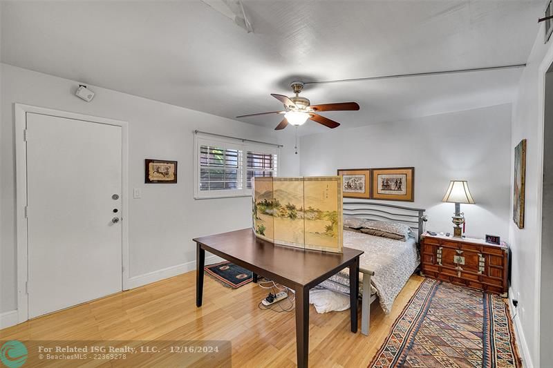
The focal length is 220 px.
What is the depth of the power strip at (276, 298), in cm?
264.1
